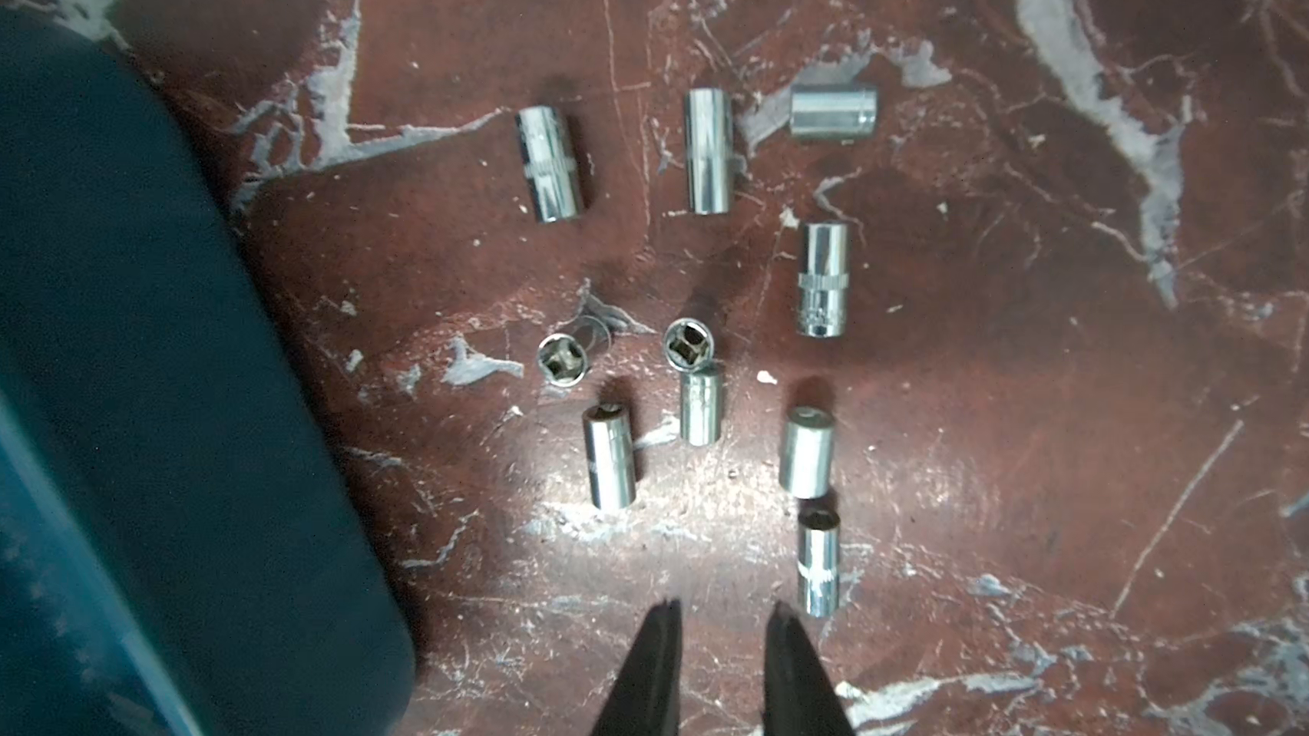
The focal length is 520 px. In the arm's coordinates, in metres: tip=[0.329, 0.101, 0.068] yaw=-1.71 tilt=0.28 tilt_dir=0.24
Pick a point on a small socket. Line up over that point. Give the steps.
Small socket: pixel (809, 424)
Going straight down, the gripper lands at: (742, 477)
Error right in the picture ≈ 0.018 m
Error up in the picture ≈ 0.020 m
Picture right, in the arm's axes = (cos(yaw), sin(yaw)) = (cos(-1.71), sin(-1.71)) = (-0.139, -0.990)
Picture up, in the arm's axes = (-sin(yaw), cos(yaw)) = (0.990, -0.139)
Move = error right * picture right + error up * picture up = 0.018 * (-0.139, -0.990) + 0.020 * (0.990, -0.139) = (0.017, -0.021) m
New position = tip + move = (0.329, 0.101) + (0.017, -0.021) = (0.346, 0.080) m
Distance to move = sqrt(0.017^2 + (-0.021)^2) = 0.027 m
Lined up already (within 0.02 m)? 0.027 >= 0.02, so no
